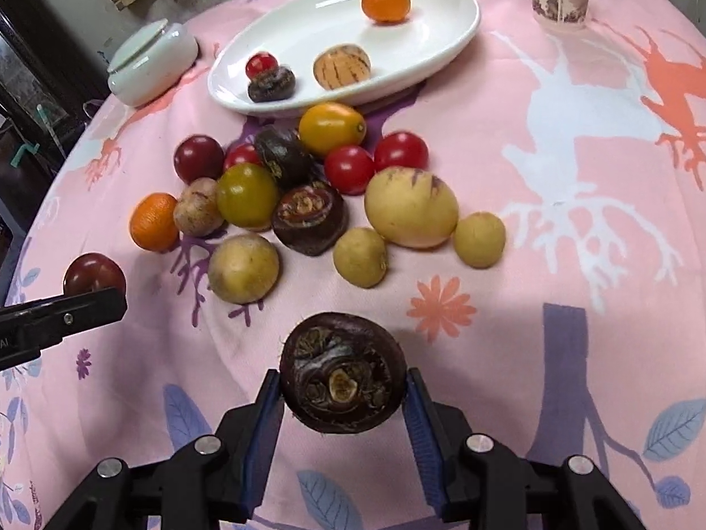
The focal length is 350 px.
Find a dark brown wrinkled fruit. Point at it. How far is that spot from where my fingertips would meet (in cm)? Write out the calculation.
Where the fingertips would meet: pixel (349, 386), depth ≈ 12.9 cm
Dark brown wrinkled fruit: pixel (342, 364), depth ≈ 10.7 cm
Forward = object depth − fingertip depth = 10.7 − 12.9 = -2.2 cm
Right of the fingertips ≈ -0.2 cm
Down from the fingertips ≈ -1.4 cm
Distance = √(forward² + right² + down²) = √((-2.2)² + (-0.2)² + (-1.4)²) = 2.6 cm
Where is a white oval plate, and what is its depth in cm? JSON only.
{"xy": [407, 51], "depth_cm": 23.8}
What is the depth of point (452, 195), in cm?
15.2
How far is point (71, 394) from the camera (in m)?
0.225
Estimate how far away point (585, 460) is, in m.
0.061
